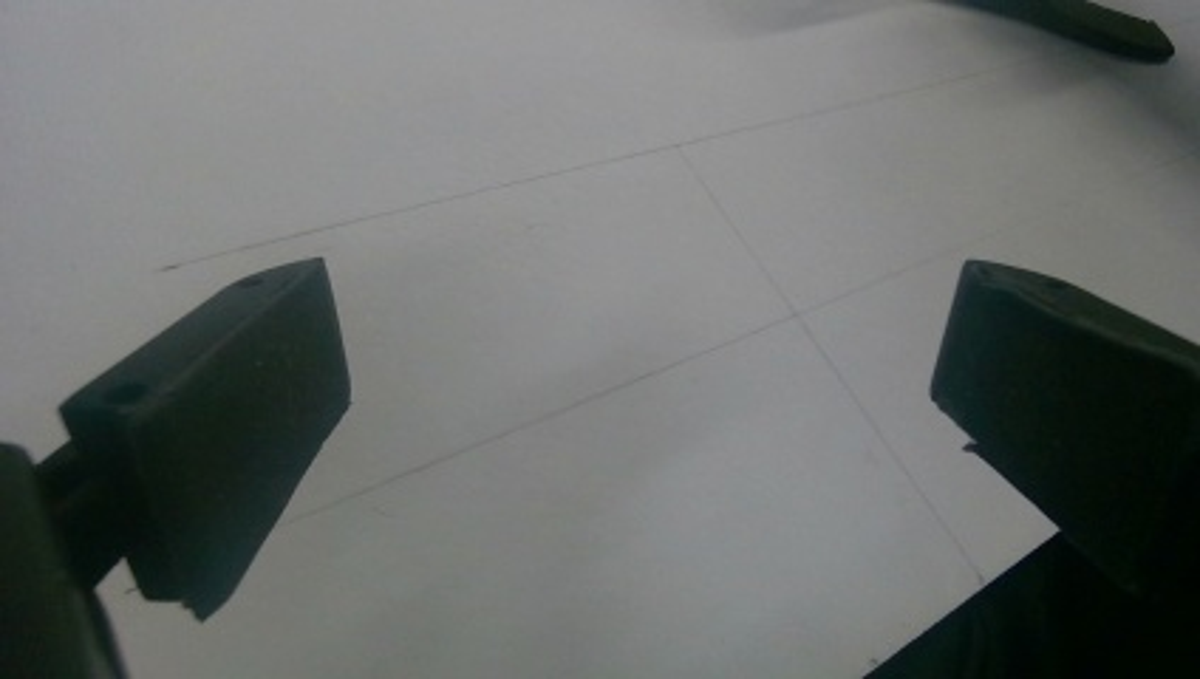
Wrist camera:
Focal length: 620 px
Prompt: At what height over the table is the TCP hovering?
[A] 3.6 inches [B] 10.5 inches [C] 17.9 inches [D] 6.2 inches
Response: [A] 3.6 inches

